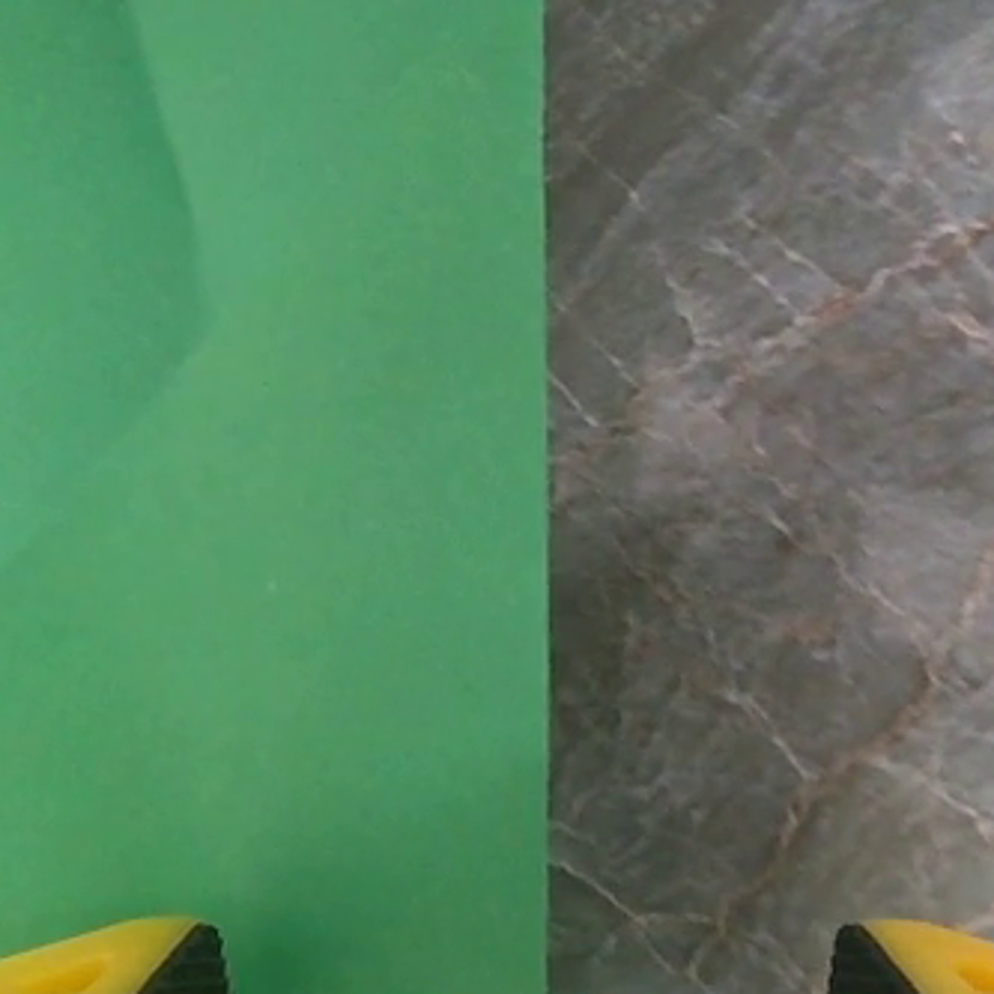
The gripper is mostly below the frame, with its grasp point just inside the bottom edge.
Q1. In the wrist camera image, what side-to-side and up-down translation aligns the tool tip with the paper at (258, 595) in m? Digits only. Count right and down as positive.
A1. [-0.029, -0.013]

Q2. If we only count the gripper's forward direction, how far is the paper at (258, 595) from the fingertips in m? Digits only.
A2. 0.040

